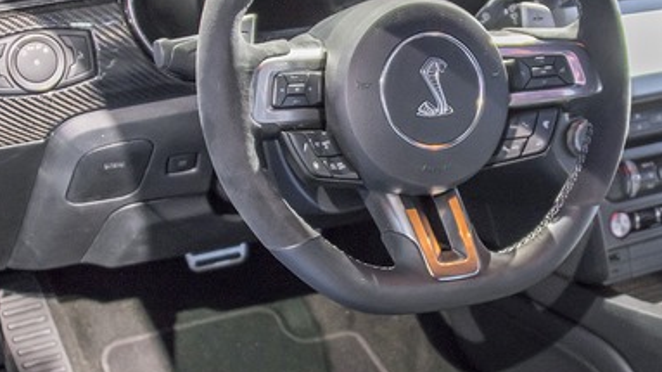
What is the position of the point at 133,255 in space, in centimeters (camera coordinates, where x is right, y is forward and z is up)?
(-35, 194, -12)

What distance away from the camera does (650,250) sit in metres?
2.02

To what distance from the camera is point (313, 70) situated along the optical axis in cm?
124

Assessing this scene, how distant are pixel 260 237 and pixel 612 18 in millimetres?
550

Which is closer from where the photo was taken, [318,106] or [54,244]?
[318,106]

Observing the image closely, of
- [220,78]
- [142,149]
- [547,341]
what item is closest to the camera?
[220,78]

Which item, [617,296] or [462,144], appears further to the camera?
[617,296]

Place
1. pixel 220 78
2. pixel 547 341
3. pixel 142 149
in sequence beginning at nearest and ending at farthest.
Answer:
pixel 220 78
pixel 142 149
pixel 547 341

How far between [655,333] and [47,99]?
3.63ft

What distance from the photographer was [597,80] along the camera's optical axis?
4.51ft

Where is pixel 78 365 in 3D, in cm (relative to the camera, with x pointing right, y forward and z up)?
(-53, 227, -38)

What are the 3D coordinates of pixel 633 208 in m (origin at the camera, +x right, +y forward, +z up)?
(0.58, 1.99, -0.04)

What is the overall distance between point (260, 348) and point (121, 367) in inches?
12.1

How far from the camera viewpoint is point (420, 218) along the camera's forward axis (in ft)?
4.17

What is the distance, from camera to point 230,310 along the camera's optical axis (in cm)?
246

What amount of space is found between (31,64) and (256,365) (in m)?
0.97

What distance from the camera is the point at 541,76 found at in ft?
4.40

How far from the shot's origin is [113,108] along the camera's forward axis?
1719mm

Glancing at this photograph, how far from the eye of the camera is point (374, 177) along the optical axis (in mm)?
1250

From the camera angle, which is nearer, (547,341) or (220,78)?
(220,78)

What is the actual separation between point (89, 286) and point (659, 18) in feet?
4.41

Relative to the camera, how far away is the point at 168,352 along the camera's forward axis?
235cm

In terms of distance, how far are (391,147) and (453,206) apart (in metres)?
0.13
